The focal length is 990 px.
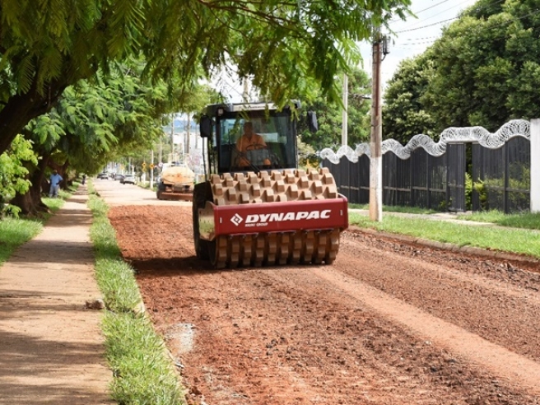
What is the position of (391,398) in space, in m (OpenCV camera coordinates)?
(0.90, 1.45, 7.36)

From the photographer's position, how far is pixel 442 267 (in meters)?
16.8

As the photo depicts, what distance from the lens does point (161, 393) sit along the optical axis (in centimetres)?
677

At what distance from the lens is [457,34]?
4167 cm

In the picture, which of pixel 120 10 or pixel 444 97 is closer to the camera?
pixel 120 10

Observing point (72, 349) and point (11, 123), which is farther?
point (11, 123)

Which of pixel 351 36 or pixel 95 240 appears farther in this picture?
pixel 95 240

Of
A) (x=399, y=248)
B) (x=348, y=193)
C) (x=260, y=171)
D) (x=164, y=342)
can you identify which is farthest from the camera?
(x=348, y=193)

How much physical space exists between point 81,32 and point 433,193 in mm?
28922

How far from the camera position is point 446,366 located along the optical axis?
8.39 meters

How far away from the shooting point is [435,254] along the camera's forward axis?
19.5 m

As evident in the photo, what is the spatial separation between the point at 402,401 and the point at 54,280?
855 centimetres

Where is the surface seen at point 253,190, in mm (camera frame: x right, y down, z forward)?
(-264, -196, 16265)

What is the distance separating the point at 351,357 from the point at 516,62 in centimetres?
3214

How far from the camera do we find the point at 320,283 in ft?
47.5

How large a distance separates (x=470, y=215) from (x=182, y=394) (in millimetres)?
24364

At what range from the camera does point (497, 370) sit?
26.9ft

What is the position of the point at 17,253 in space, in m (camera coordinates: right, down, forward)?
(-4.81, 0.98, 18.87)

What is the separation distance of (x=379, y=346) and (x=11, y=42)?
6204mm

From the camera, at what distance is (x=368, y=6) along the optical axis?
8580 millimetres

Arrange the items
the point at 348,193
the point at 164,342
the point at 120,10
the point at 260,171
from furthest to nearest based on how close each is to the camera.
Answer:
1. the point at 348,193
2. the point at 260,171
3. the point at 164,342
4. the point at 120,10

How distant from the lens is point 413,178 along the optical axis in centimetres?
3738

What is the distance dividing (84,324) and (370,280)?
5.84 metres
